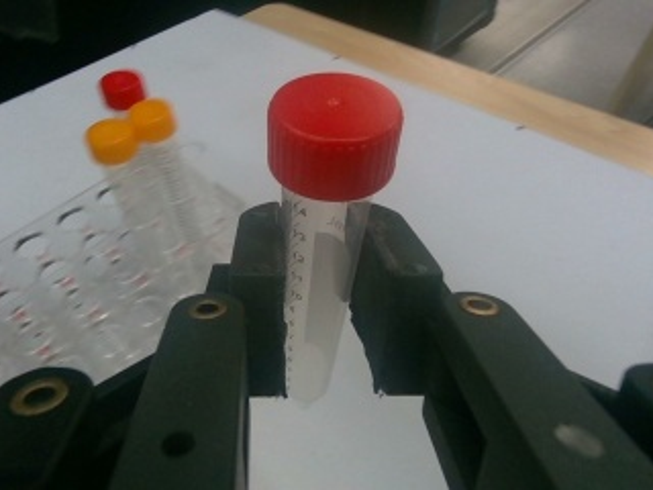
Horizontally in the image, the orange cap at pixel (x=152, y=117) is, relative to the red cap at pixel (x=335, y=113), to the left.
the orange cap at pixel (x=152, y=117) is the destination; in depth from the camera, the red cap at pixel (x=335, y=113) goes farther
